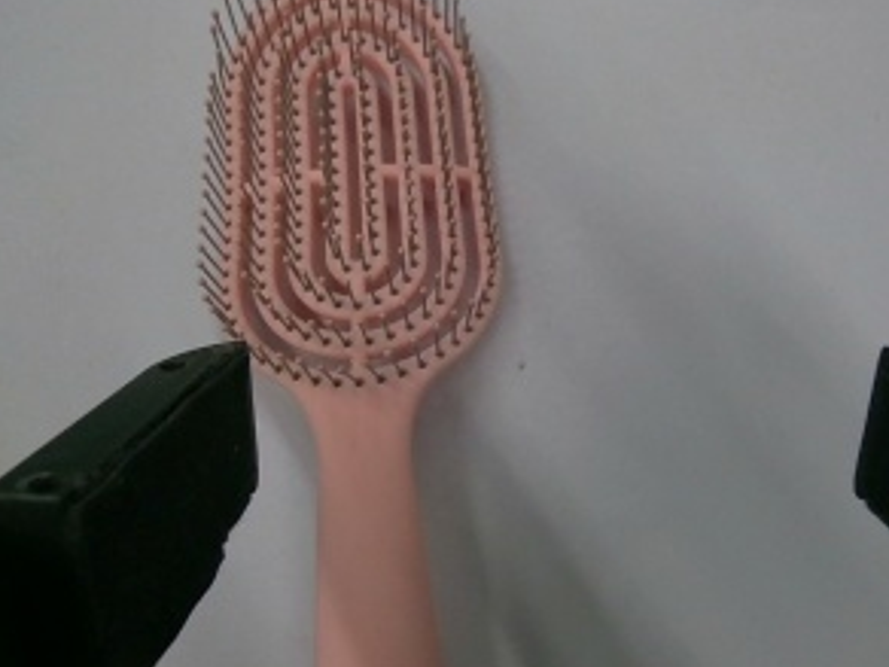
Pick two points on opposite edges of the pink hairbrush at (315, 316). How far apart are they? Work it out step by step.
True span ≈ 6.5 cm
Opposite edges: (220, 316), (488, 316)
Span in pixels = 488 − 220 = 268 px
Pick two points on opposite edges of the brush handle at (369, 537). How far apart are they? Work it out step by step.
True span ≈ 2.1 cm
Opposite edges: (319, 539), (422, 536)
Span in pixels = √((422 − 319)² + (539 − 536)²) = 103 px
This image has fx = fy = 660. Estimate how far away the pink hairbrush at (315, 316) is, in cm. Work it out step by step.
Distance = focal length × true span ÷ span in pixels = 660 × 6.5 ÷ 268 = 16.0 cm
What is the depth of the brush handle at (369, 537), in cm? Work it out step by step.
Distance = focal length × true span ÷ span in pixels = 660 × 2.1 ÷ 103 = 13.5 cm
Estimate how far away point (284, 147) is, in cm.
17.4
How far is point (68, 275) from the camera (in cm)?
17.1
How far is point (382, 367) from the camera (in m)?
0.148
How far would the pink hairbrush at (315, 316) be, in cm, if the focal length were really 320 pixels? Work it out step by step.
Distance = focal length × true span ÷ span in pixels = 320 × 6.5 ÷ 268 = 7.8 cm
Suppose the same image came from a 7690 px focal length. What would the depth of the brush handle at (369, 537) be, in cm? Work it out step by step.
Distance = focal length × true span ÷ span in pixels = 7690 × 2.1 ÷ 103 = 156.8 cm
